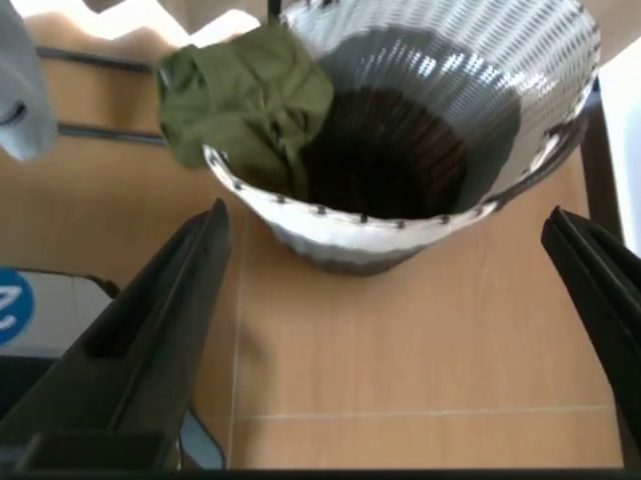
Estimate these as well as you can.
The distance from the camera to the spot at [184, 184] is 33.7 inches.
In camera coordinates, the spot at [50, 42] has a depth of 35.1 inches.
Of the spot at [278, 67] and the spot at [446, 100], the camera is closer to the spot at [278, 67].
